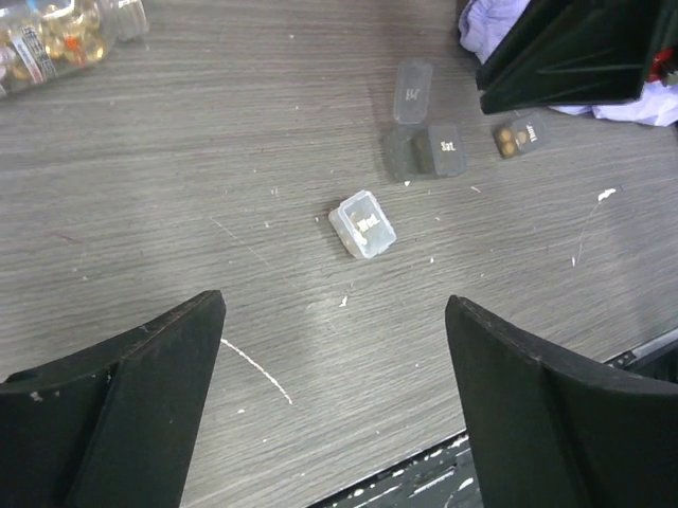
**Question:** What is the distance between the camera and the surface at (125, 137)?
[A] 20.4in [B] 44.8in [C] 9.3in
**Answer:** C

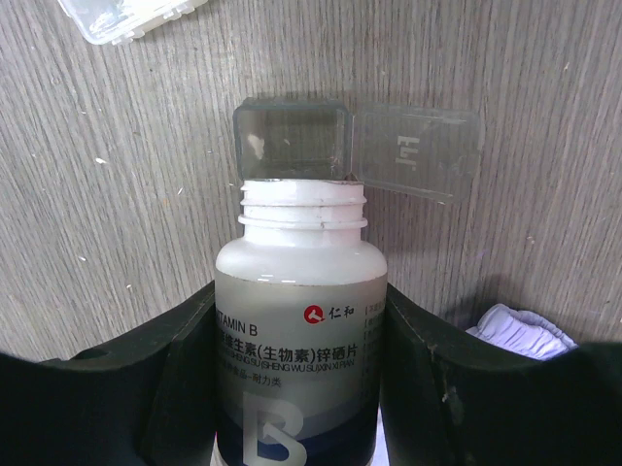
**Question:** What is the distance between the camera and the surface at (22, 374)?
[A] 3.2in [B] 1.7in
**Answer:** B

